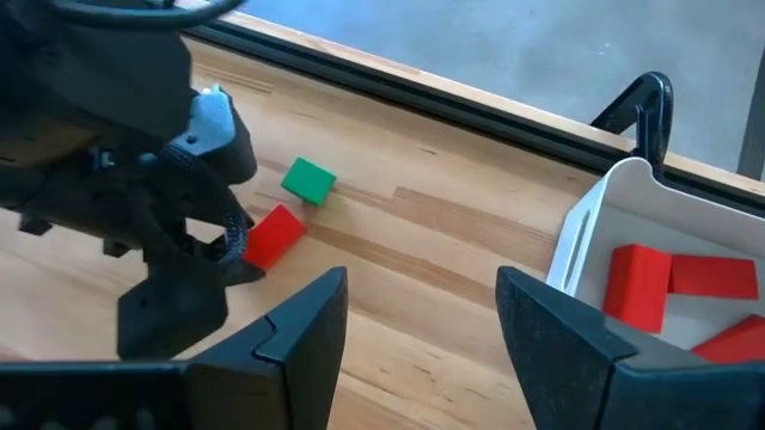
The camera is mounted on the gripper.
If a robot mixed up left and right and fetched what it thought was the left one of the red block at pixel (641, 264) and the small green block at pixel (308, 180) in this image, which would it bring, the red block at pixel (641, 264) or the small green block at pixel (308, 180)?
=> The red block
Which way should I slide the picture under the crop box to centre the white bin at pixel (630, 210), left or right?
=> Left
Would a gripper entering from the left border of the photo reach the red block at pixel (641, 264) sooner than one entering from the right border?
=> No
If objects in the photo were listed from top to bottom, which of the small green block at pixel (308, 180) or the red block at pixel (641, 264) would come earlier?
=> The small green block
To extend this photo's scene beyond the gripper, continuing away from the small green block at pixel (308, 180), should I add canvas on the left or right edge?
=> Right
